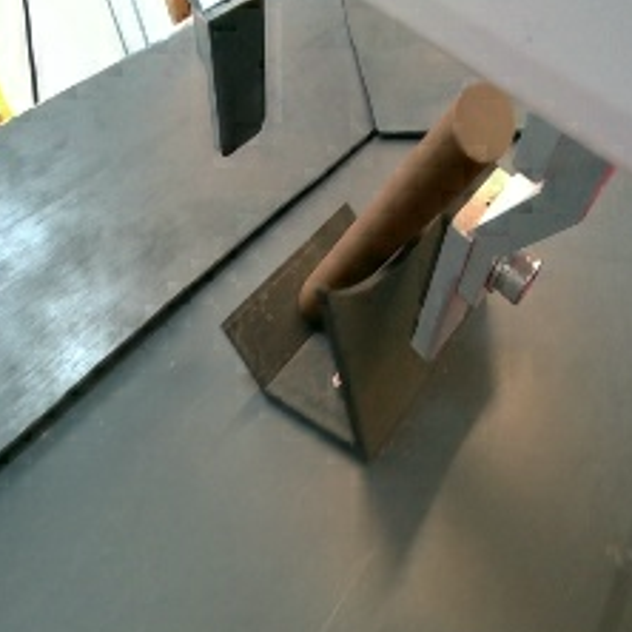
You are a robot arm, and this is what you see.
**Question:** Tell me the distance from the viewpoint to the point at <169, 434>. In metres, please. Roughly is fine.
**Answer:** about 0.28 m

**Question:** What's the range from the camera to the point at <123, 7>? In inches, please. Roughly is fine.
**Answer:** about 20 in

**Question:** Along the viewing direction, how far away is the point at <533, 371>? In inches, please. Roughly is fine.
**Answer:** about 9 in

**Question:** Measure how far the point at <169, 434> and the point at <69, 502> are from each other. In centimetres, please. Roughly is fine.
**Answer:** about 6 cm

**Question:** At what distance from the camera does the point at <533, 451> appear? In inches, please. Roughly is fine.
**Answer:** about 8 in

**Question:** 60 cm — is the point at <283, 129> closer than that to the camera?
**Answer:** yes

